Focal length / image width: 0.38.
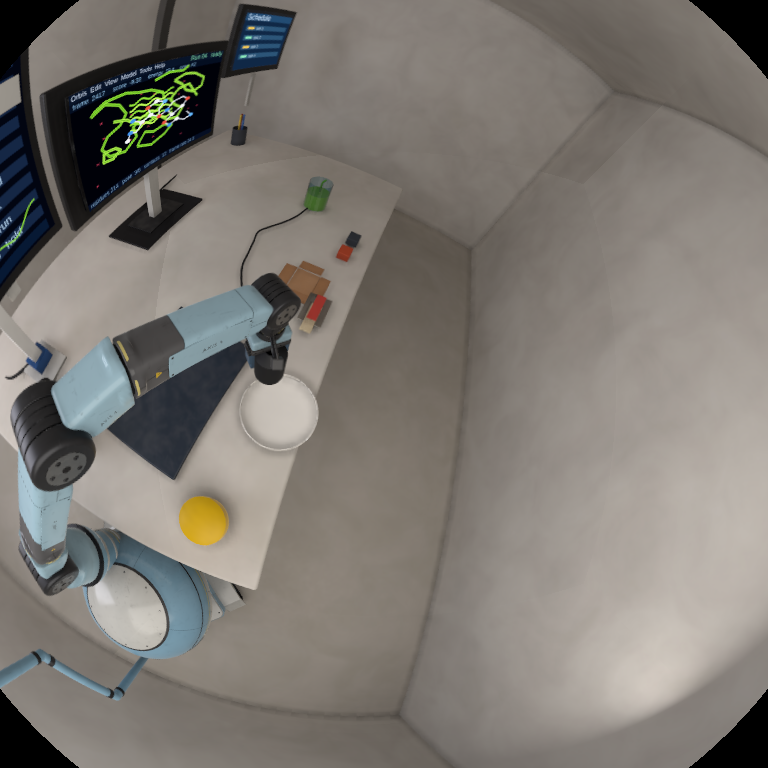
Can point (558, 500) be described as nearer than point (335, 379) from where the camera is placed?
Yes

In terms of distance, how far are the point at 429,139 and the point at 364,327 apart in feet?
6.801

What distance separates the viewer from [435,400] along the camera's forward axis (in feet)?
6.990

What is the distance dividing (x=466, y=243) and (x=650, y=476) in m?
3.188

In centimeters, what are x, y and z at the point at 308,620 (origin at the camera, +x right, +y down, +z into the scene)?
(-41.5, 130.1, 122.4)

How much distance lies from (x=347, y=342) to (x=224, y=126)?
316.0 centimetres

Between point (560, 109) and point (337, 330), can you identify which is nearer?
point (337, 330)

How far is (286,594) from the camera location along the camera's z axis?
1.250 metres

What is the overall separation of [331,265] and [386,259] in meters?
1.435

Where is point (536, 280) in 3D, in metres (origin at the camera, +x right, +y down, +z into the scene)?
(1.089, -0.739, 1.830)

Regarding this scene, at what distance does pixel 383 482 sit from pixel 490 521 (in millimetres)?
680

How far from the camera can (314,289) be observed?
116.6 centimetres

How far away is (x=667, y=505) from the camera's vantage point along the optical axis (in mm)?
604

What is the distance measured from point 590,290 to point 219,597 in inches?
98.23

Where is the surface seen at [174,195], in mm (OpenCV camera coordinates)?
(-1111, -999, 1061)

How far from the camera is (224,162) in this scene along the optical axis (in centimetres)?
130.6

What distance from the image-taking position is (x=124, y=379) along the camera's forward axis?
0.840ft

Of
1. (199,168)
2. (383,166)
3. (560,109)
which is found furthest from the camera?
(383,166)

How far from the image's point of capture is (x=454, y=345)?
7.994ft

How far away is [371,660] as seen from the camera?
4.000 ft

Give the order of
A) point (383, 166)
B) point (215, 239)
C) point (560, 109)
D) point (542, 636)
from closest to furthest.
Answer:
point (542, 636) → point (215, 239) → point (560, 109) → point (383, 166)

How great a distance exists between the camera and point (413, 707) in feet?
3.365

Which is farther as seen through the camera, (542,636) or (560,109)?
(560,109)
